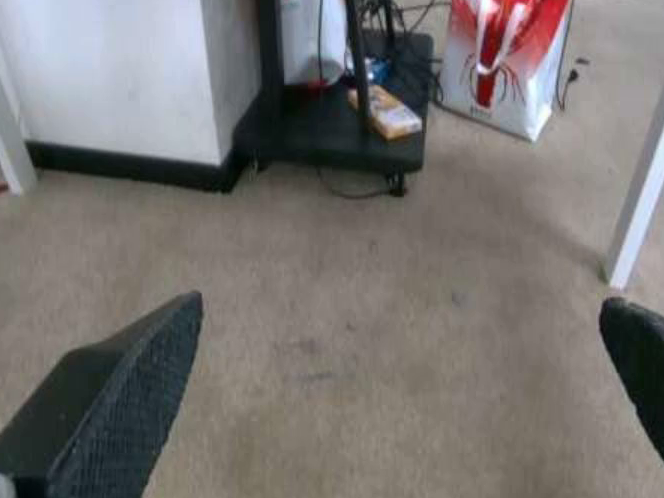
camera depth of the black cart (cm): 110.9
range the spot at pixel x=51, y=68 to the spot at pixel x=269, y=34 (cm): 44.1
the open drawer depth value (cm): no open drawer in this image
